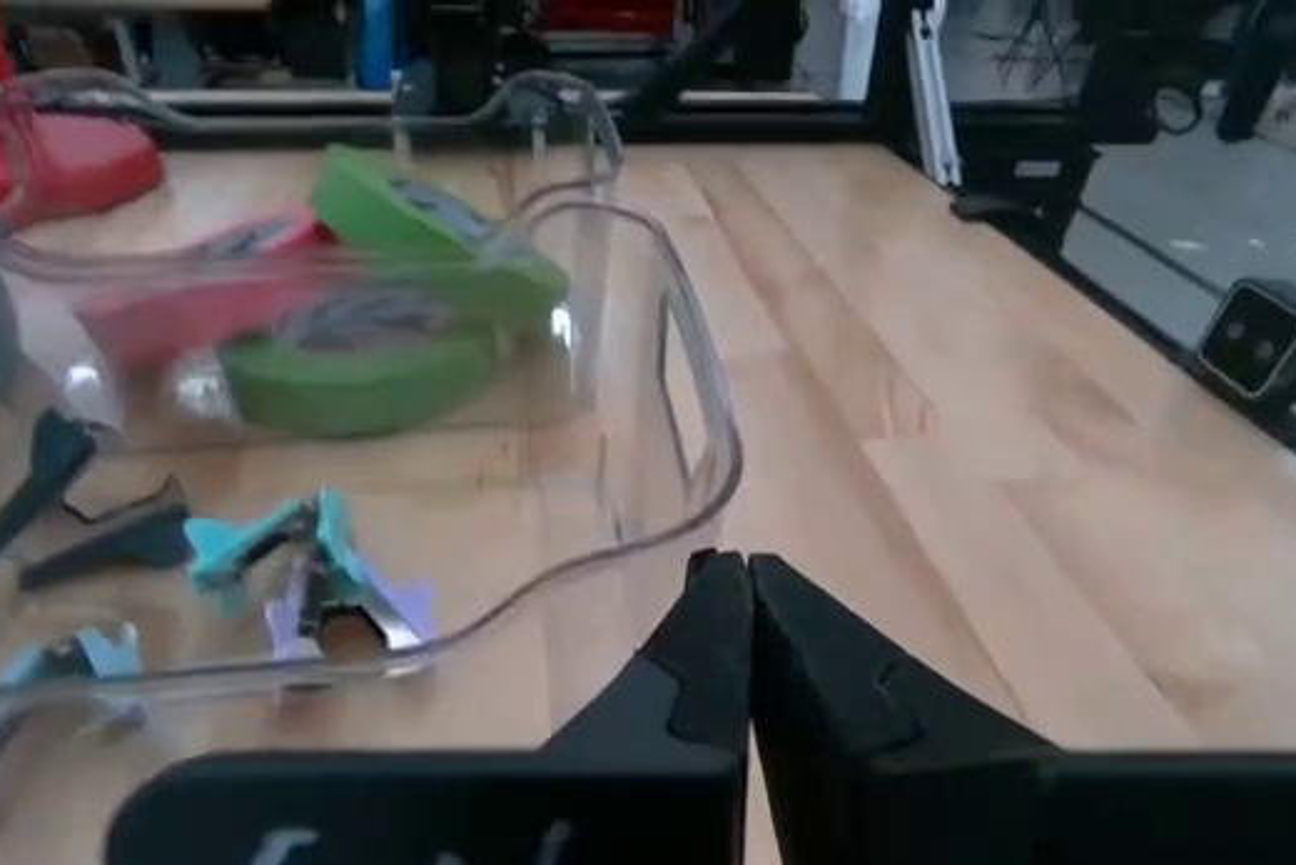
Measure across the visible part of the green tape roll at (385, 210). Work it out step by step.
Physical size ~ 11.4 cm
Edge pixels: (321, 169), (550, 316)
Size in the image = sqrt((550 - 321)**2 + (316 - 169)**2) = 272 px
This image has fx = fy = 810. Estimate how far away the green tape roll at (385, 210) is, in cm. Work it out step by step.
Depth = focal length * physical size / size in the image = 810 * 11.4 / 272 = 33.9 cm
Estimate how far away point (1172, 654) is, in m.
0.259
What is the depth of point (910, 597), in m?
0.272
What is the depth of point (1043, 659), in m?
0.255
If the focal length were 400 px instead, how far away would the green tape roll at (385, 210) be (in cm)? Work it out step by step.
Depth = focal length * physical size / size in the image = 400 * 11.4 / 272 = 16.8 cm
